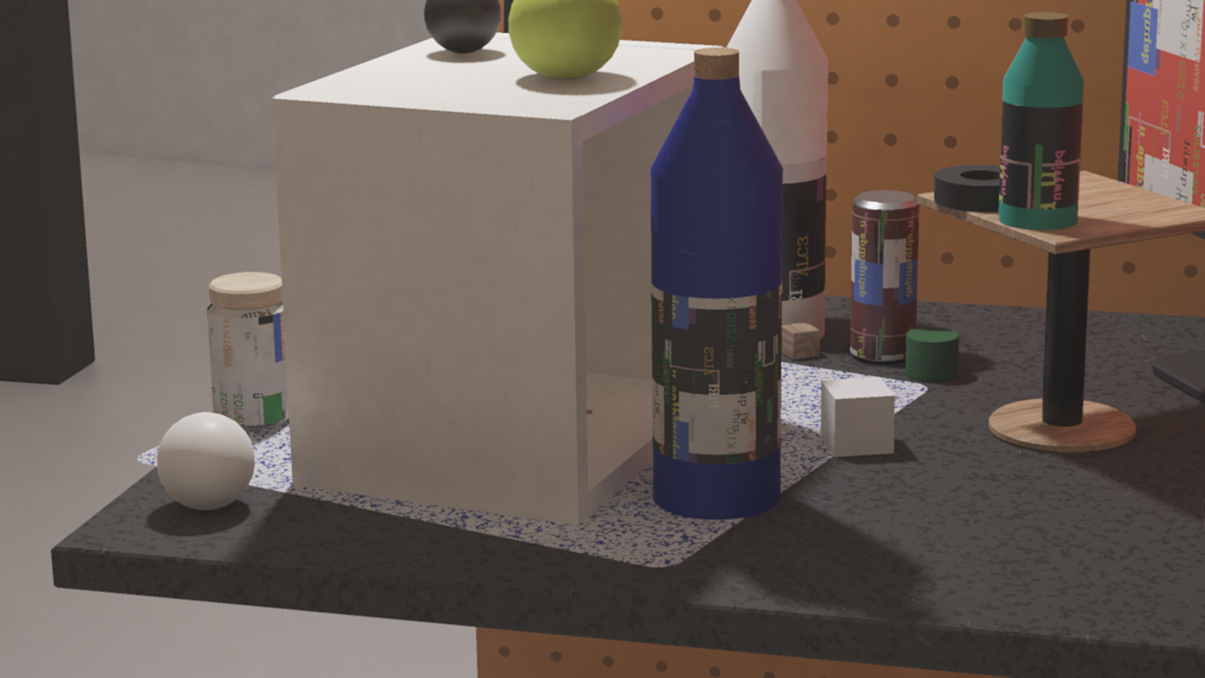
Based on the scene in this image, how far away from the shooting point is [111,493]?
350.3 centimetres

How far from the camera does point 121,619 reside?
3.068 m

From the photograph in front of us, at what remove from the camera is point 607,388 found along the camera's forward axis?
1.887 m

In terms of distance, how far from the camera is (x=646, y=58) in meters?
1.785

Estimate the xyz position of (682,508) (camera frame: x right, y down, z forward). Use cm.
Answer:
(5.4, 11.5, 167.1)

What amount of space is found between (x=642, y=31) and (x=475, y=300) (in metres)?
0.805

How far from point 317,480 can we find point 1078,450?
54.6 centimetres

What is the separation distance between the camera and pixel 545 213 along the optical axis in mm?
1605

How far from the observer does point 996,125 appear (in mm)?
2328

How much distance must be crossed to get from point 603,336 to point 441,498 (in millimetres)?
267

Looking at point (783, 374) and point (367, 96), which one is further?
point (783, 374)

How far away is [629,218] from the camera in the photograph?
1875 mm

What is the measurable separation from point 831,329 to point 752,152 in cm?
50.4

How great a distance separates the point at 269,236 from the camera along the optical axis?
4.903 m

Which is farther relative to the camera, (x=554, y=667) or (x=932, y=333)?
(x=554, y=667)

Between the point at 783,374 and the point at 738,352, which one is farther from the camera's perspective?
the point at 783,374

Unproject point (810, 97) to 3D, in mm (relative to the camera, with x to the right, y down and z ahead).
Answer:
(168, -195, 1992)
